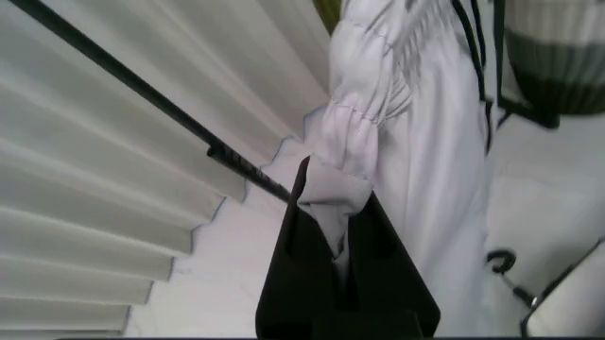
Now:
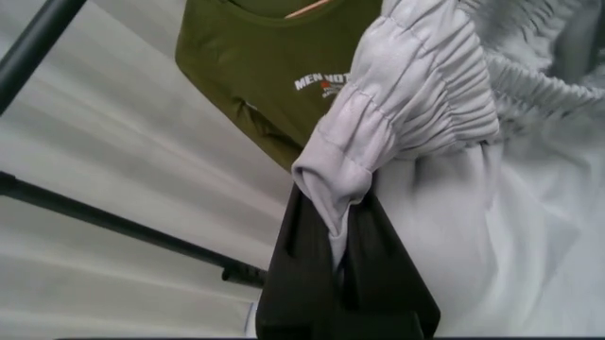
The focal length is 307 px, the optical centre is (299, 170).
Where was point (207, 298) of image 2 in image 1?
[185, 181]
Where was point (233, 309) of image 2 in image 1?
[205, 197]
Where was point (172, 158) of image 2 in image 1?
[177, 33]
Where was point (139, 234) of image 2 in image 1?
[136, 87]
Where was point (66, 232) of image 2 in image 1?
[58, 80]
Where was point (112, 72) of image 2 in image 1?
out of view
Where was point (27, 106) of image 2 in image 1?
out of view
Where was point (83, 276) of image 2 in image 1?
[71, 127]
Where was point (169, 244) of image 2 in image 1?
[163, 106]
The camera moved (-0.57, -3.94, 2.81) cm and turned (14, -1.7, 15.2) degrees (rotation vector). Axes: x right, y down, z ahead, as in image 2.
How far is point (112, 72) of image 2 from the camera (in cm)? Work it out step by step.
In image 1: out of view, so can't triangulate
Estimated depth ~ 85.7 cm
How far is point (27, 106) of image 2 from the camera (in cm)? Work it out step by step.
In image 1: out of view, so can't triangulate
Estimated depth ~ 75.9 cm
